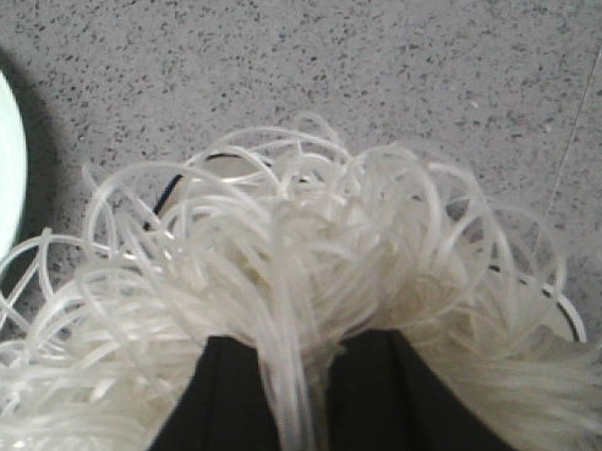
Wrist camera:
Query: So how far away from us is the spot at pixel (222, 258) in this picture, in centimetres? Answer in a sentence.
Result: The depth of the spot at pixel (222, 258) is 11.8 centimetres.
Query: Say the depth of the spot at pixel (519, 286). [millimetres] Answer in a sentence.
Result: The camera is separated from the spot at pixel (519, 286) by 156 millimetres.
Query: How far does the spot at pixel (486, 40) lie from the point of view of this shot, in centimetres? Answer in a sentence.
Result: The range from the camera to the spot at pixel (486, 40) is 25.9 centimetres.
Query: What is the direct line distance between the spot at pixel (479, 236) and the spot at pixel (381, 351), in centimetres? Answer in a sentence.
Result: The distance separating the spot at pixel (479, 236) and the spot at pixel (381, 351) is roughly 14.2 centimetres.
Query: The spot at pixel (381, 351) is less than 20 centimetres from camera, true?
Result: Yes.
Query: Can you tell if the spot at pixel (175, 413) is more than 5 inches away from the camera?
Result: No.
